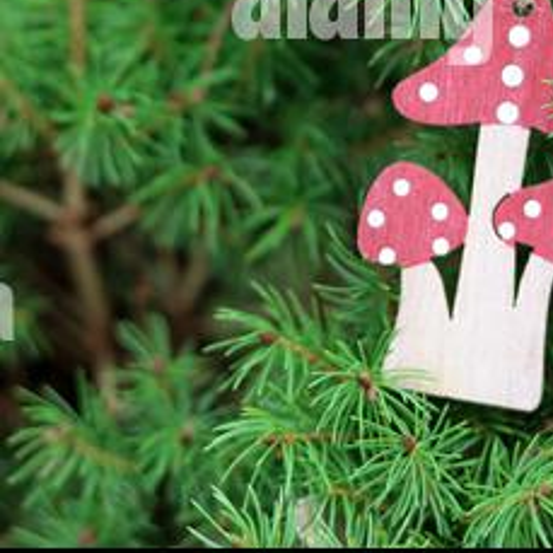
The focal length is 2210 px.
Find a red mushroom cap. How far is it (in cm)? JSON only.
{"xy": [501, 73], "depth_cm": 40.9}
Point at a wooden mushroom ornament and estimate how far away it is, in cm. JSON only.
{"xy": [486, 290], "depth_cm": 40.9}
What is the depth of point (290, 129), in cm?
48.0
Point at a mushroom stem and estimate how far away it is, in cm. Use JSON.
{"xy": [481, 233], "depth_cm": 41.1}
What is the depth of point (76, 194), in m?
0.499
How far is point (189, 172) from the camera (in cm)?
47.0
